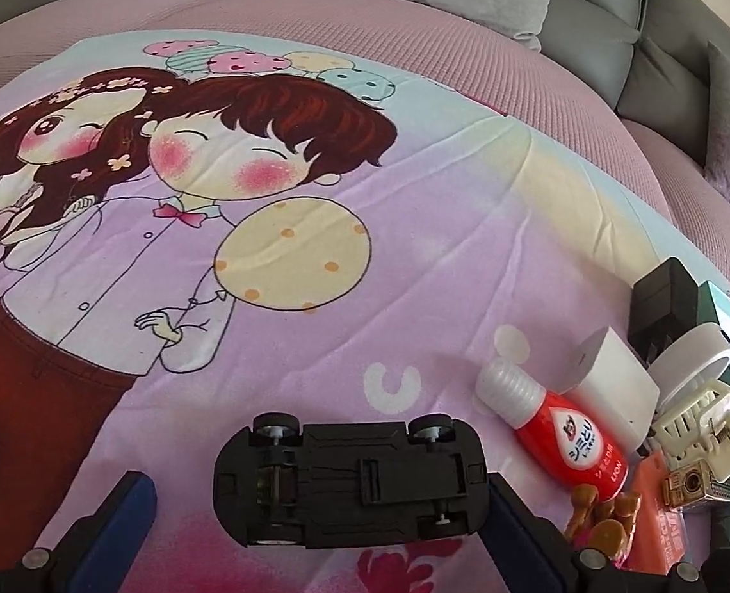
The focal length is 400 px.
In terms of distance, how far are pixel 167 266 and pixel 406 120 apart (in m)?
0.18

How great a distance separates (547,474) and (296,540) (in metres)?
0.10

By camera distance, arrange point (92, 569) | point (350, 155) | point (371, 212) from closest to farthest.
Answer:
point (92, 569) < point (371, 212) < point (350, 155)

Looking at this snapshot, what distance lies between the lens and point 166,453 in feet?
0.33

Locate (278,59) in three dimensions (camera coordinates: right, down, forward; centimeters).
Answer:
(-6.1, -19.6, 27.4)

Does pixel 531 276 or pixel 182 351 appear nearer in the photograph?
pixel 182 351

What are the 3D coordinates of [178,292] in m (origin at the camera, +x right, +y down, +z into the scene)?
(-0.070, -0.003, 0.137)

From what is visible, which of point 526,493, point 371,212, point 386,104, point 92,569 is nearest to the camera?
point 92,569

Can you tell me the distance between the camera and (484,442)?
0.427ft

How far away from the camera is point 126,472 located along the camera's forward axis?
0.09 meters

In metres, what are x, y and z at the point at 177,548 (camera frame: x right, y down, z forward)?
(-0.053, 0.071, 0.085)

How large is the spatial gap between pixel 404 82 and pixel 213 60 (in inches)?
5.97

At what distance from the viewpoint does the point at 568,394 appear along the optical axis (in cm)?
14.0

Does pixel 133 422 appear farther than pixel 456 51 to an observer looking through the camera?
No

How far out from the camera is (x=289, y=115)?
0.714 ft

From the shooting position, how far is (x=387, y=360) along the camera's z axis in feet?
0.46

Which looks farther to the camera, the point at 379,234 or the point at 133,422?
the point at 379,234

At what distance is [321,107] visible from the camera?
23.1 cm

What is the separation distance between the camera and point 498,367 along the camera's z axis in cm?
13.7

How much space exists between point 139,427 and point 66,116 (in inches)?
8.75

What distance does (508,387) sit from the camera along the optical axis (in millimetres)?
132

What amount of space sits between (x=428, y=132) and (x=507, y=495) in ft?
0.72

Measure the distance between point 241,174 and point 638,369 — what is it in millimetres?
206
